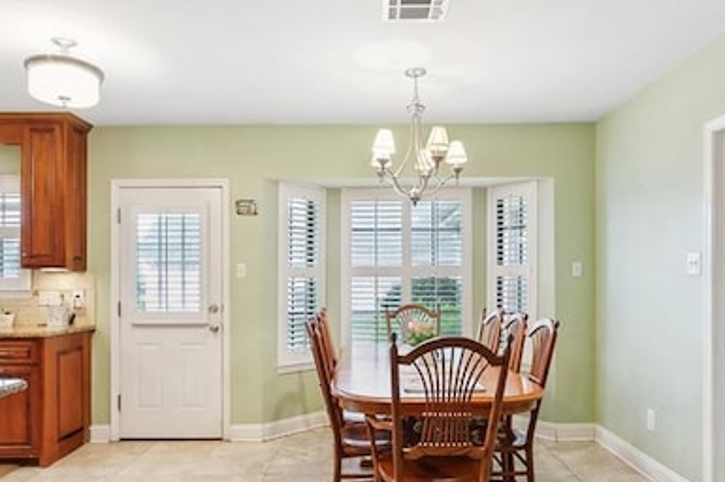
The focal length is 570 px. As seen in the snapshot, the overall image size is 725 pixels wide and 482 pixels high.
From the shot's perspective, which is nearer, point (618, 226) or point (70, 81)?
point (70, 81)

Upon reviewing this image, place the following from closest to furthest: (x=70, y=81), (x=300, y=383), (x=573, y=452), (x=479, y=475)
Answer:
(x=479, y=475), (x=70, y=81), (x=573, y=452), (x=300, y=383)

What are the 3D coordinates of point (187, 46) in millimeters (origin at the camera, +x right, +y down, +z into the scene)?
(-918, -1008, 3068)

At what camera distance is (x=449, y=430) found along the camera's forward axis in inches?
86.6

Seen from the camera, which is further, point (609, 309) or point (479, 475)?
point (609, 309)

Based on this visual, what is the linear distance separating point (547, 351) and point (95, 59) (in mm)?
2867

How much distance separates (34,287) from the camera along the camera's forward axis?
14.4ft

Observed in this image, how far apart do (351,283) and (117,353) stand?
2022mm

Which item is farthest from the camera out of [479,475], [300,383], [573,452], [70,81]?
[300,383]

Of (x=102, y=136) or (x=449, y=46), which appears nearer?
(x=449, y=46)

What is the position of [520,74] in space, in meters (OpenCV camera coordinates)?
(0.93, -0.97, 3.45)

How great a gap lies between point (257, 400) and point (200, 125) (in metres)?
2.20

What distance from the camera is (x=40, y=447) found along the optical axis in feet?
12.1

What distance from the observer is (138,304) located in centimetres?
443

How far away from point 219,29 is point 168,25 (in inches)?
9.4

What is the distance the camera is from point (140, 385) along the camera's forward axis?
14.3 ft

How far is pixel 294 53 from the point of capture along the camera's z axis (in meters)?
3.15

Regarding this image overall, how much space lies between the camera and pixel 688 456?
120 inches

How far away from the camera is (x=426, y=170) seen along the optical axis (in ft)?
11.1

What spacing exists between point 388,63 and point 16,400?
3.22 metres

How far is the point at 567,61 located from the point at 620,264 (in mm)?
1526

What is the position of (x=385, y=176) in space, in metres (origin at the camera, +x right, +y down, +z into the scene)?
(0.14, -0.39, 3.54)

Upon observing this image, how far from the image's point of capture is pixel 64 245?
13.6 ft
